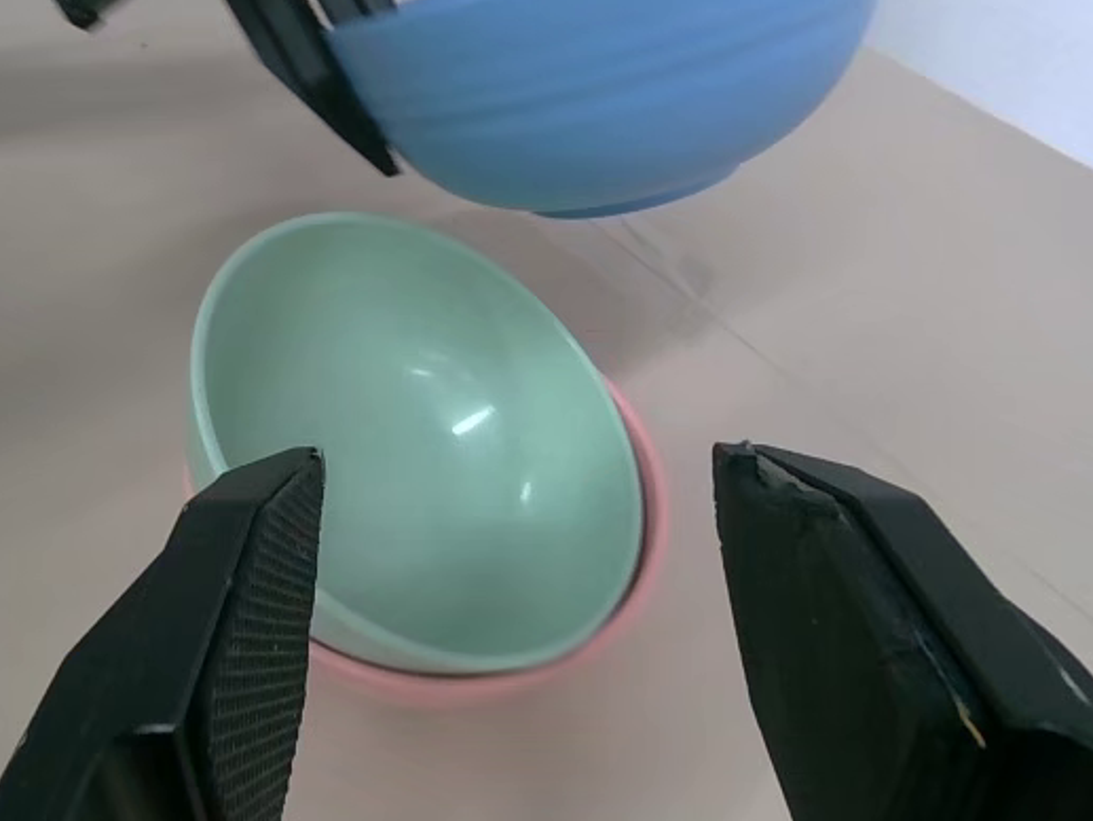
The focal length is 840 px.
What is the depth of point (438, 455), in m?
0.256
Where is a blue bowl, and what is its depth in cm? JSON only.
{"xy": [620, 56], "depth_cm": 16.5}
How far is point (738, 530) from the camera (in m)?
0.090
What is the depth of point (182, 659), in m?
0.060
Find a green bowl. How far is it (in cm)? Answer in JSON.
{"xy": [409, 424], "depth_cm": 25.9}
